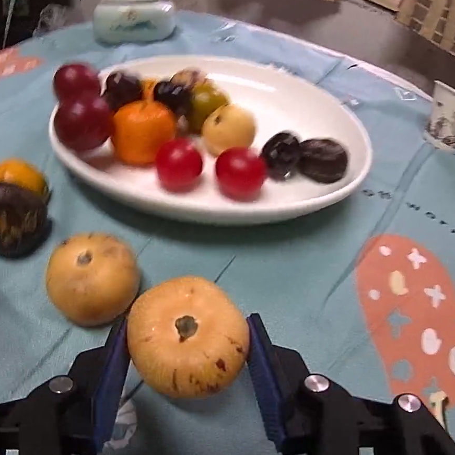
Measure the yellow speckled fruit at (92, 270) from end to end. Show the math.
Real size ~ 4.5 cm
Endpoints: (92, 232), (92, 327)
Apparent size = 327 - 232 = 95 px
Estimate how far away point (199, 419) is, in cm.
12.5
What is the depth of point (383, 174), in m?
0.254
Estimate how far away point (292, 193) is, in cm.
21.0
